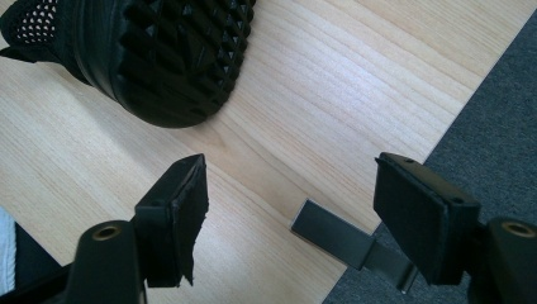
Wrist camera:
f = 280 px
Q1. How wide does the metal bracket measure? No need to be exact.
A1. Approximately 0.02 m

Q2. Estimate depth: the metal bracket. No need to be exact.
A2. Approximately 0.16 m

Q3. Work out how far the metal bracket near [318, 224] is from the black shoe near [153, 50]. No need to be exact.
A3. Approximately 0.12 m

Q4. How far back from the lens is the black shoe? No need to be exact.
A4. Approximately 0.11 m

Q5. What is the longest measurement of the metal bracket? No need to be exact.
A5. Approximately 0.07 m

